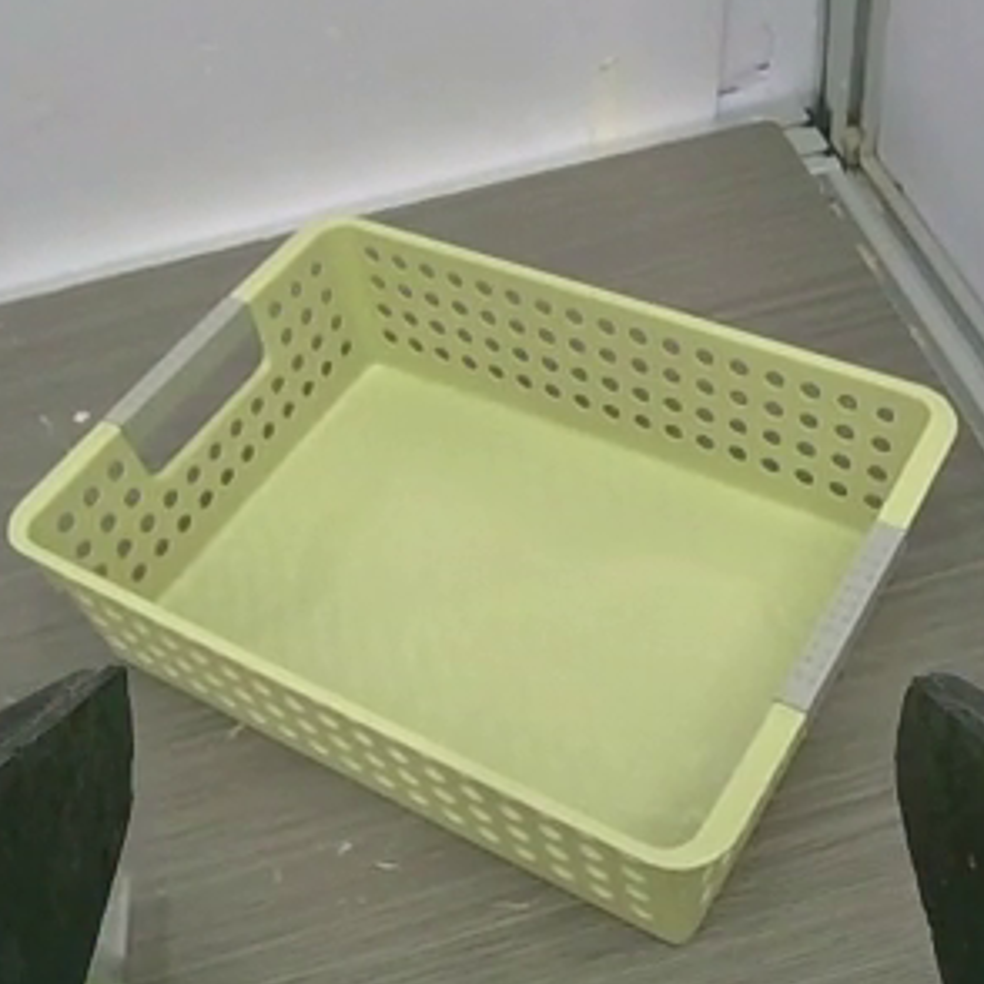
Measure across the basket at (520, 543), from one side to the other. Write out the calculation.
Real span ≈ 21.4 cm
Edge pixels: (332, 769), (585, 286)
Span in the image = sqrt((585 - 332)^2 + (769 - 286)^2) = 545 px
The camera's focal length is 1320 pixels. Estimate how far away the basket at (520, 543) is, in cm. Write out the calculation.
Depth = focal length * real span / span in the image = 1320 * 21.4 / 545 = 51.8 cm
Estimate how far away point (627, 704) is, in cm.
49.8
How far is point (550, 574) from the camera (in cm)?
54.1
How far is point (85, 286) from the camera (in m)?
0.71
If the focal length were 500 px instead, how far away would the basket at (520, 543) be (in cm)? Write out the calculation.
Depth = focal length * real span / span in the image = 500 * 21.4 / 545 = 19.6 cm
